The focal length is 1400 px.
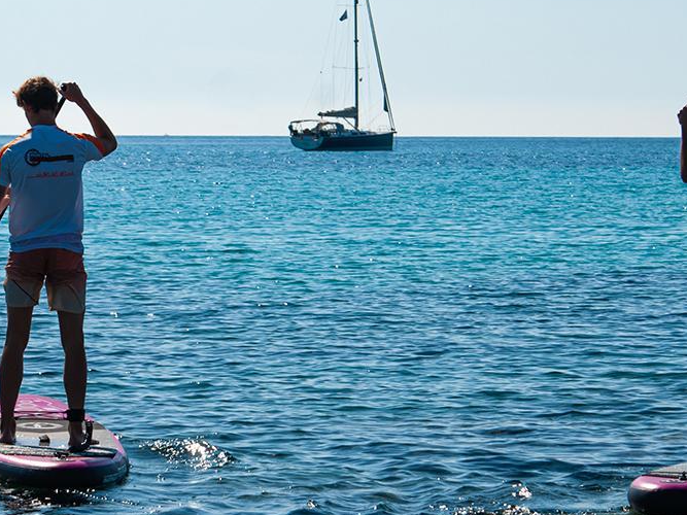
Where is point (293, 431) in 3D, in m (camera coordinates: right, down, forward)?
(-0.43, 1.48, 11.96)

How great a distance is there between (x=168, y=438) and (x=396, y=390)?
2.98m

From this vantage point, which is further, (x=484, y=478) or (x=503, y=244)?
(x=503, y=244)

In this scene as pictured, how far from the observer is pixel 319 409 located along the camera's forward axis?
12909 millimetres

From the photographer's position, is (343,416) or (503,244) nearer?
(343,416)

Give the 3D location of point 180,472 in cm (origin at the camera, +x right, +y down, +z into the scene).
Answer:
(-121, 160, 1046)

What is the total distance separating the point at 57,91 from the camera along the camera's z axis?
381 inches

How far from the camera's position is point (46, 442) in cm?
1029

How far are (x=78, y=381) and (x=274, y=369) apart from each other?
556 centimetres

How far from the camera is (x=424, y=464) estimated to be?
1071 centimetres

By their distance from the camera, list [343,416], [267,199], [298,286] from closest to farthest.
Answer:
[343,416], [298,286], [267,199]

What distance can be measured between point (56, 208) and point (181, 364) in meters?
6.28

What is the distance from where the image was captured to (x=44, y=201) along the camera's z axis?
374 inches

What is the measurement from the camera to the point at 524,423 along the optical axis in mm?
12198

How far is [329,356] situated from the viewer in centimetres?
1620

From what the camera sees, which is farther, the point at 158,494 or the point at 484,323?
the point at 484,323

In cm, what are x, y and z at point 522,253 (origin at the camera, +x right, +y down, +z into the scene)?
(414, -8, 3229)

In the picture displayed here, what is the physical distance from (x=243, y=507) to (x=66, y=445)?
1.57 meters

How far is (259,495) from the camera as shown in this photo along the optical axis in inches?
385

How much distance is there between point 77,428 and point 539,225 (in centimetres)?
3474

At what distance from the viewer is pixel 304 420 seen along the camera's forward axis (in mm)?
12387

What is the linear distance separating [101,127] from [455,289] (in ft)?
48.4

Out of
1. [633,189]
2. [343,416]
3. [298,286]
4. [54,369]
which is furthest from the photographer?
[633,189]
